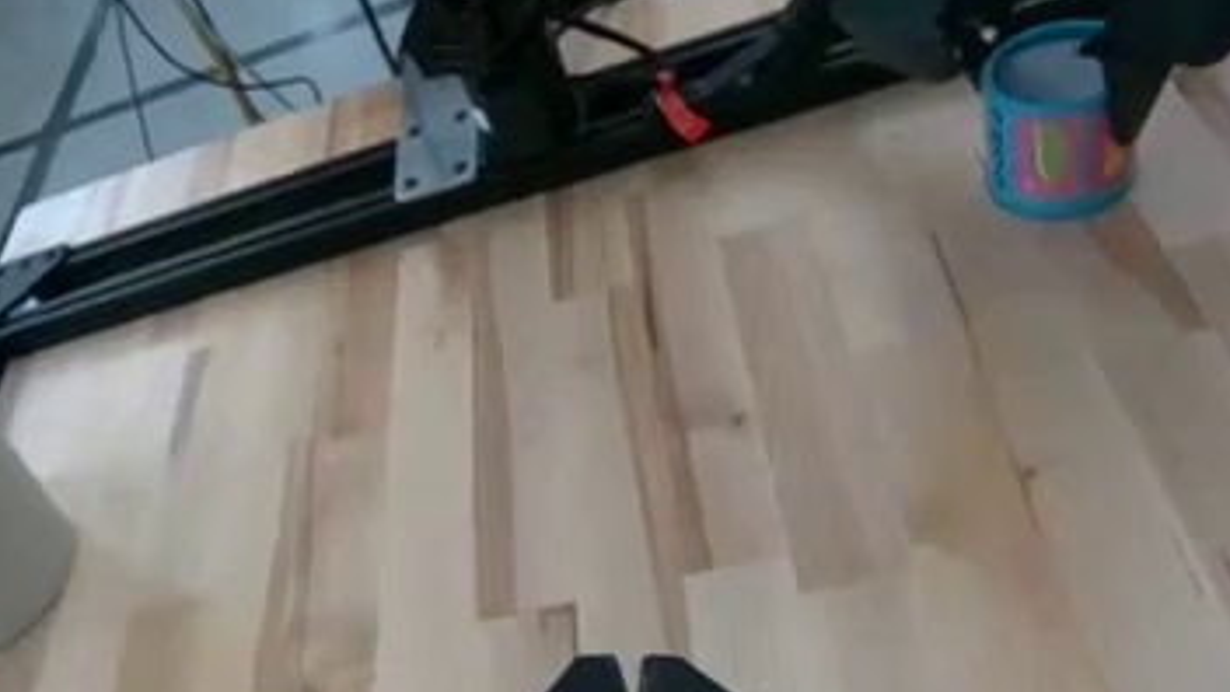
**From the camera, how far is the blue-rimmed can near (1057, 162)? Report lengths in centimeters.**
Its depth is about 48.4 centimeters.

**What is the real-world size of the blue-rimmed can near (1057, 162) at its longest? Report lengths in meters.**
I make the blue-rimmed can near (1057, 162) about 0.083 meters.

